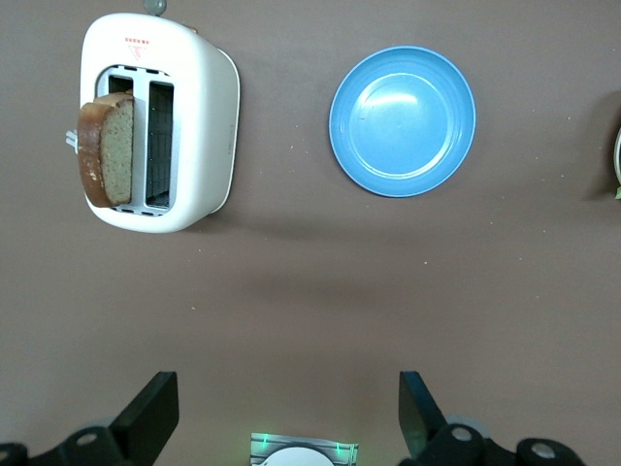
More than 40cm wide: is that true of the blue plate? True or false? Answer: False.
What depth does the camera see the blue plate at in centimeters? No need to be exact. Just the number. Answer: 52
